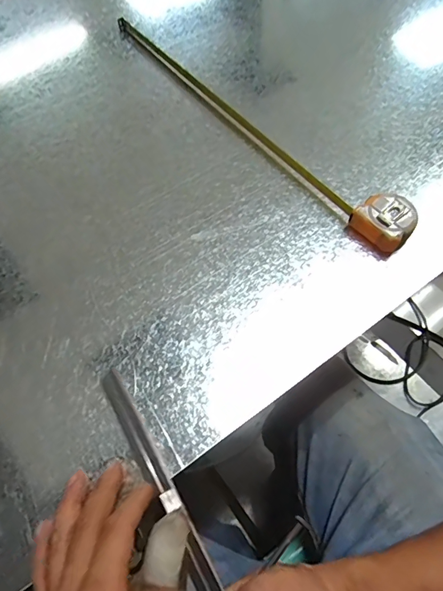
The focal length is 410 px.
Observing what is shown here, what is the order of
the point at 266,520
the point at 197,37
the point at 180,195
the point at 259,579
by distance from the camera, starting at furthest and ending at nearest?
the point at 266,520
the point at 197,37
the point at 180,195
the point at 259,579

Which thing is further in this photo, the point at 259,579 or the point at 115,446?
the point at 115,446

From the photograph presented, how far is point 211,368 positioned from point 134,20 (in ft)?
1.943

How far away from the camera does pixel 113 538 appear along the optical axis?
263 mm

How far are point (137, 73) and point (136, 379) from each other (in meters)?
0.463

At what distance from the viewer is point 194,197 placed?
480 millimetres

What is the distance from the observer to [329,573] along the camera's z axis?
32.7cm

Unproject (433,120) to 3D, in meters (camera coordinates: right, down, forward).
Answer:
(0.281, -0.232, 0.538)

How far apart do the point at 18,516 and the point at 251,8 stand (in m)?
0.780

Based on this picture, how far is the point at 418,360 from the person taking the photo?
1.132 metres

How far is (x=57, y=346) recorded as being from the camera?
0.392 meters

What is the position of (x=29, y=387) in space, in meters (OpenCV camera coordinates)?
(-0.177, 0.085, 0.375)

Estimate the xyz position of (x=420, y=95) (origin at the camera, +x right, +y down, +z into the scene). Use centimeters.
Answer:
(27.6, -27.8, 56.3)

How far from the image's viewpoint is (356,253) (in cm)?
44.6

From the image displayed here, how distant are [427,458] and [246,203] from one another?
36.4 cm

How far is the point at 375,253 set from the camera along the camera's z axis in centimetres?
44.2

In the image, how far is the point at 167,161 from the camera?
506 mm

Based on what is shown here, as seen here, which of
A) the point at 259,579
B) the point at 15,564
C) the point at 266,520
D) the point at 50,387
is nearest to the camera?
the point at 259,579

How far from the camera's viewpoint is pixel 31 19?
669mm

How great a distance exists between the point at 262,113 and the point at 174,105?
12.2 cm

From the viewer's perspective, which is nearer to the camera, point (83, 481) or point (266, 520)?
point (83, 481)

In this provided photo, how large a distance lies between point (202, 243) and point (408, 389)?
0.852 m

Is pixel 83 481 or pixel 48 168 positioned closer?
pixel 83 481
